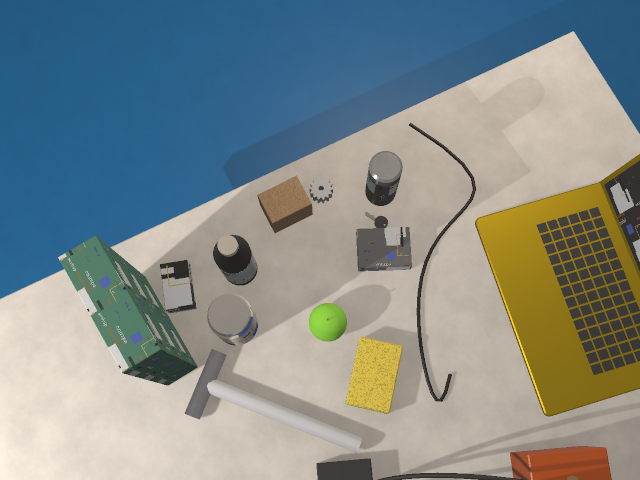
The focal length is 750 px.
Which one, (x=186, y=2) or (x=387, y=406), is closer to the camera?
(x=387, y=406)

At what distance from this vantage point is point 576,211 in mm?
1282

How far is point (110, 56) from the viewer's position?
234.2cm

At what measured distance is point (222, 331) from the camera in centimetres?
113.4

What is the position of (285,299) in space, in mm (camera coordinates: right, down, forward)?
(-58, 100, 1262)

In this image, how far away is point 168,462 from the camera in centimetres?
120.0

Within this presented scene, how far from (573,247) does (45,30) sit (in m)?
1.825

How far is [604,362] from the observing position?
1.218 m

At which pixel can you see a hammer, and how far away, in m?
[261, 406], 1.195 m

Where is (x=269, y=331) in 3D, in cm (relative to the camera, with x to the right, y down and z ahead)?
(-8.4, 15.2, 124.9)

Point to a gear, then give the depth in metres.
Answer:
(321, 186), 1.291 metres

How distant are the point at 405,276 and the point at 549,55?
1.613 feet

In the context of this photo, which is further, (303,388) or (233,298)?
(303,388)

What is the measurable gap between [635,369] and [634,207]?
26.2 cm

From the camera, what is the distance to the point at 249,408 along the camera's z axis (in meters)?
1.200

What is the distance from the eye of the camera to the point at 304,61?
7.647 ft

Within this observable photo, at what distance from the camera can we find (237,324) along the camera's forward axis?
3.727ft

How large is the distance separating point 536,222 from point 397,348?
0.324 metres

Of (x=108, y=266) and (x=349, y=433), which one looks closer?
(x=108, y=266)
